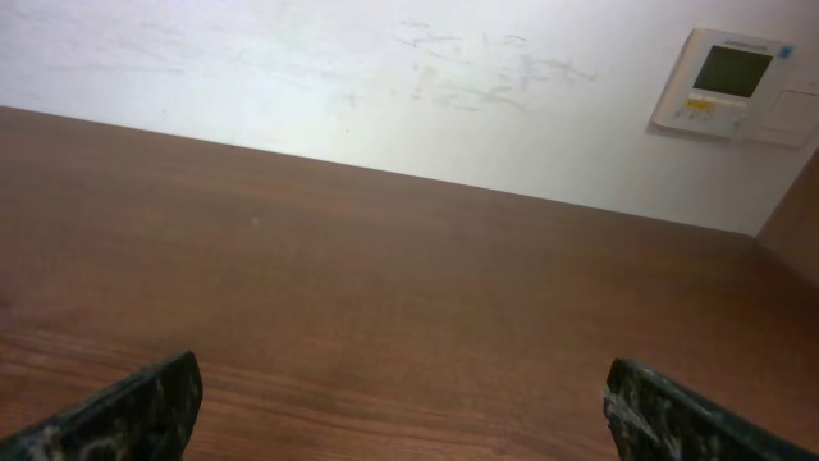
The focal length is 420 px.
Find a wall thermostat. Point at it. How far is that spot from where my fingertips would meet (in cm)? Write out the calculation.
Where the fingertips would meet: at (405, 381), depth ≈ 9.5 cm
Wall thermostat: at (727, 81), depth ≈ 52.7 cm
Forward = object depth − fingertip depth = 52.7 − 9.5 = 43.2 cm
Right of the fingertips ≈ 41.2 cm
Down from the fingertips ≈ -22.4 cm
Distance = √(forward² + right² + down²) = √(43.2² + 41.2² + (-22.4)²) = 63.8 cm
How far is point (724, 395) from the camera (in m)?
0.343
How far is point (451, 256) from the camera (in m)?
0.457
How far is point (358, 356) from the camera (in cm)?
31.5
